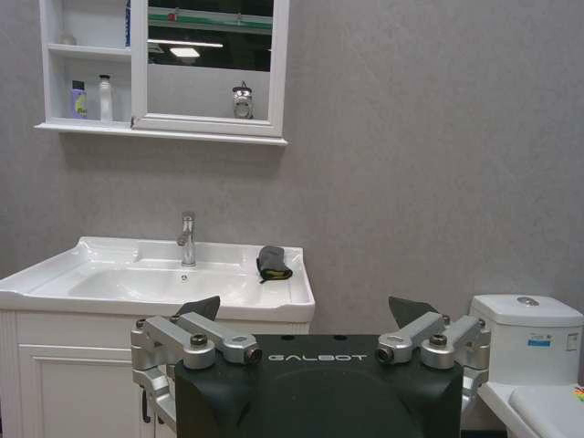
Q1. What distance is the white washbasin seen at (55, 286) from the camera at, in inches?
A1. The white washbasin seen at (55, 286) sits about 37.8 inches away.

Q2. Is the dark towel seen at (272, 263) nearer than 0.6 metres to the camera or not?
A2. nope

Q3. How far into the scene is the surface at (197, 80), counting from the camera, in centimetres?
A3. Close to 109.9 centimetres.

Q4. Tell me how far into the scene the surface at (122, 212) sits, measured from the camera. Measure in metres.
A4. It's 1.228 metres away.

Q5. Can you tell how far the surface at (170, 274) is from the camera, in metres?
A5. Maybe 1.152 metres.

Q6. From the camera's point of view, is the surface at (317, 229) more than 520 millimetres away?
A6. yep

